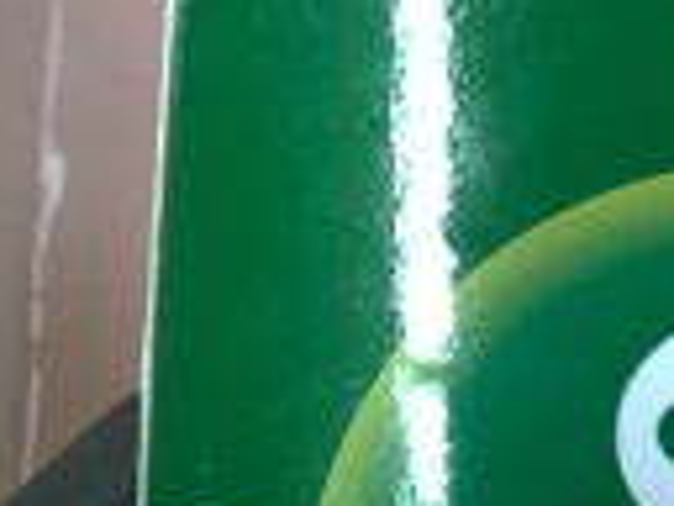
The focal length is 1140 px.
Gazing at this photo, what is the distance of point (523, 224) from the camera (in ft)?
0.237

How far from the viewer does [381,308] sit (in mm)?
74

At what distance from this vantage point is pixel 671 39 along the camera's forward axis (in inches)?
2.81

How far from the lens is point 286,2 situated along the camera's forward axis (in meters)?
0.077

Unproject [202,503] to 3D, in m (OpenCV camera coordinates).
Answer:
(-0.008, 0.016, 0.076)

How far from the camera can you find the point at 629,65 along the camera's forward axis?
0.235 feet

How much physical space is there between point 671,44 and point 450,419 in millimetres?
28

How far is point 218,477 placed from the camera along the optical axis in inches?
2.97

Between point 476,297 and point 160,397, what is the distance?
0.070 ft

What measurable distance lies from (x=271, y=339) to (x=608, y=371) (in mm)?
22

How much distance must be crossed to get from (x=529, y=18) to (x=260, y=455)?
0.107 feet

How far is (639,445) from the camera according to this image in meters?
0.069

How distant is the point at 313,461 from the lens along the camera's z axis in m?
0.074

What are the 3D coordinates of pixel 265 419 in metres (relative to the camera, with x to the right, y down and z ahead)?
(-0.004, 0.011, 0.075)
